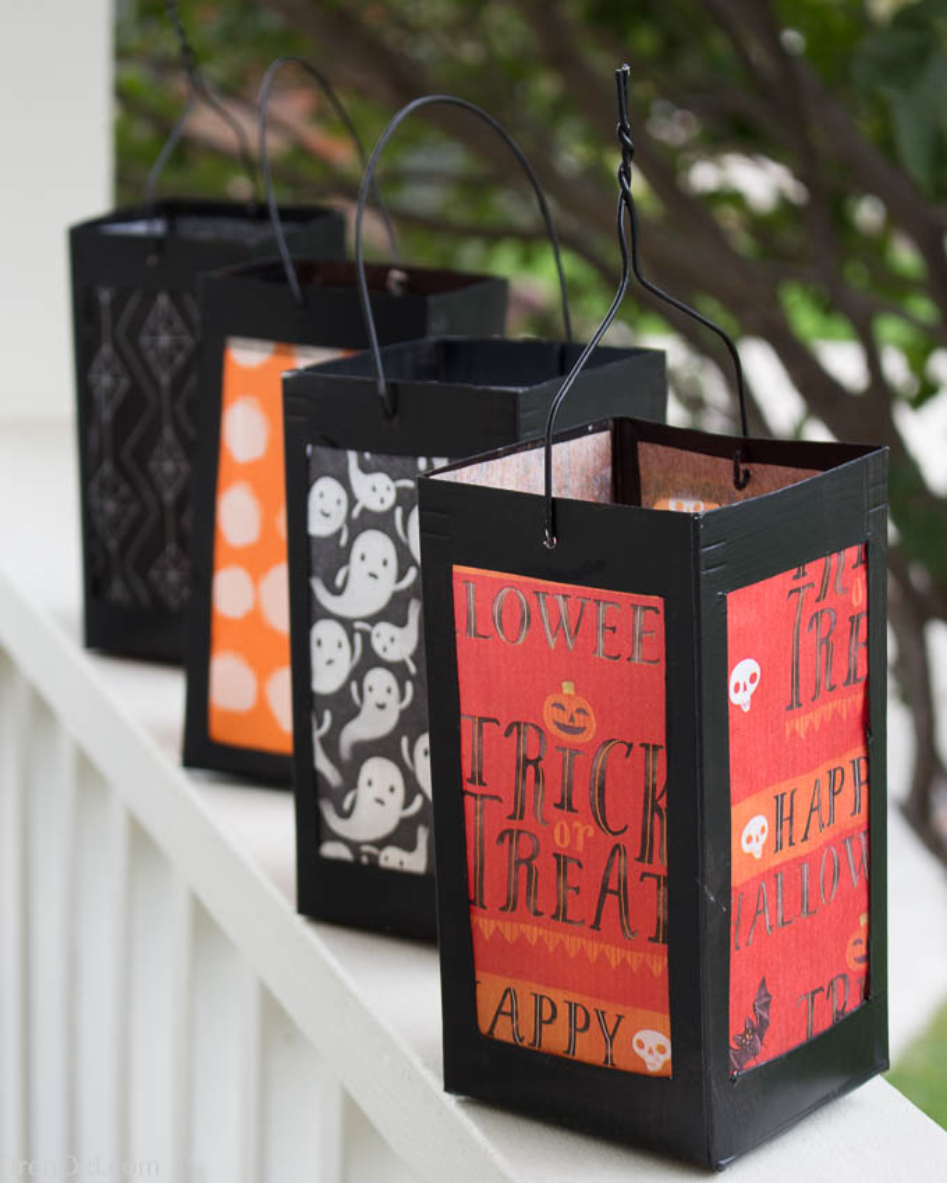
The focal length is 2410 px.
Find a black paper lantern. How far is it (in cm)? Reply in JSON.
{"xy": [662, 773], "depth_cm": 67.2}
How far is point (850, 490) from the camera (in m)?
0.70
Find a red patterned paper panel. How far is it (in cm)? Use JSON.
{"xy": [798, 805], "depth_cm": 69.8}
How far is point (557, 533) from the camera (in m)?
0.68
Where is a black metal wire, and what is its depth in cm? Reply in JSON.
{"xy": [619, 295], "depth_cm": 68.3}
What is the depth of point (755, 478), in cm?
73.7
